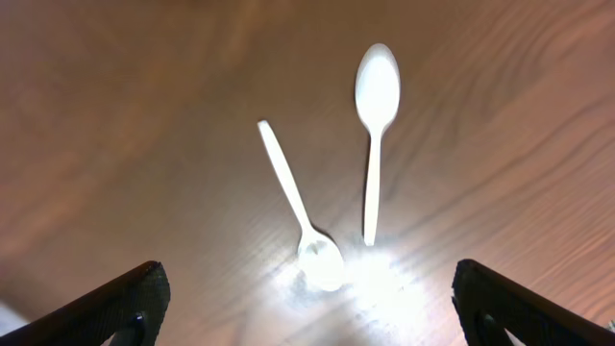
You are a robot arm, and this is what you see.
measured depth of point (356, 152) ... 27.2 cm
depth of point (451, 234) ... 29.5 cm
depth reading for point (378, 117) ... 26.5 cm
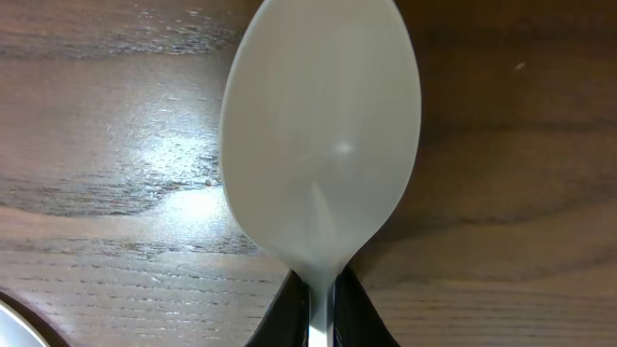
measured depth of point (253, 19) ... 6.3 cm
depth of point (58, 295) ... 10.1 cm
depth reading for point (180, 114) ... 7.3 cm
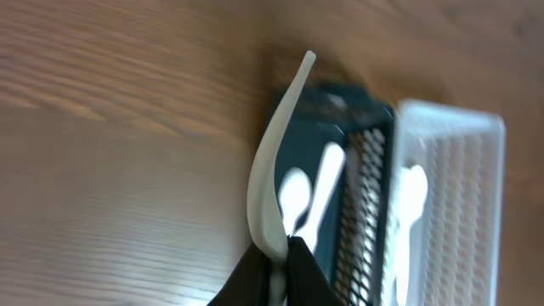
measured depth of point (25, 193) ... 26.5 cm
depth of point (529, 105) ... 42.7 cm
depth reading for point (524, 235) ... 41.9 cm
